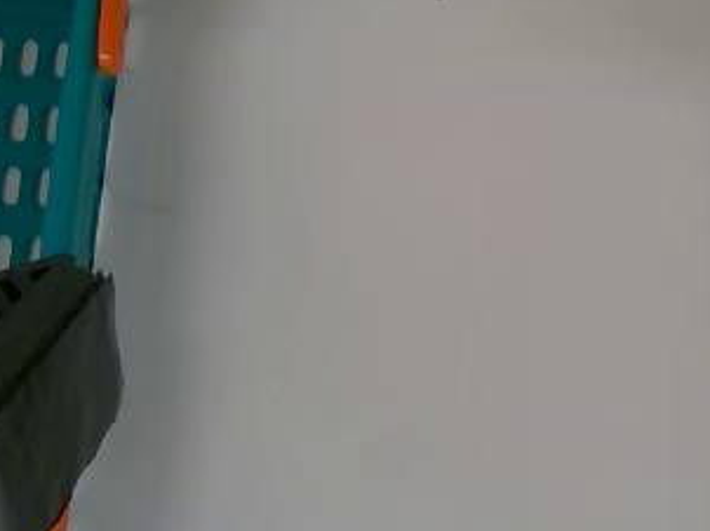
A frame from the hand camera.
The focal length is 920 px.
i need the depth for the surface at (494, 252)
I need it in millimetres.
382
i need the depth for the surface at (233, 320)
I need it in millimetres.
380
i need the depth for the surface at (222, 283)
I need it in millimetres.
382
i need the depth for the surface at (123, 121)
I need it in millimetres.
391
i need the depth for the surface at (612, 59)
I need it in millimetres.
391
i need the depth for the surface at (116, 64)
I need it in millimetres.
329
